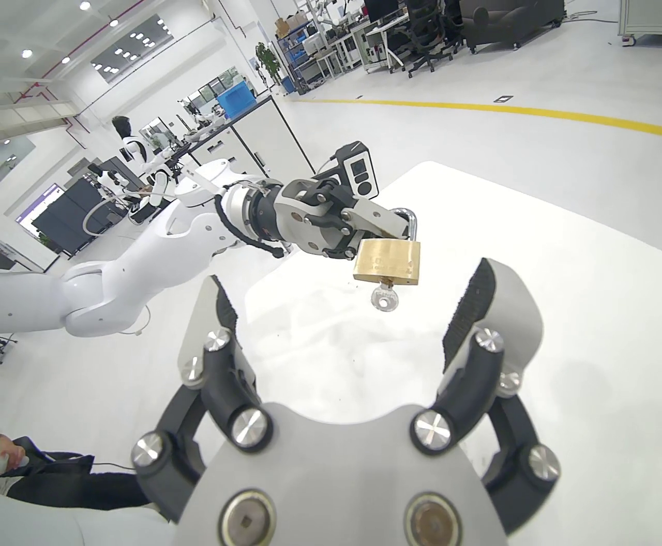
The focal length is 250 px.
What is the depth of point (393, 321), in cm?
39.2
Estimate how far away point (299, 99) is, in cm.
593.2
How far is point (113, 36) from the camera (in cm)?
432.5
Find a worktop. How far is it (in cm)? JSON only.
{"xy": [516, 217], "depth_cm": 40.7}
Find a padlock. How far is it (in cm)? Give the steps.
Location: (387, 262)
Endpoints: (373, 239), (417, 282)
Apparent size = √((417 - 373)² + (282 - 239)²) = 62 px
Real size ≈ 4.5 cm
Distance from the camera = focal length × real size / apparent size = 250 × 4.5 / 62 = 18.1 cm
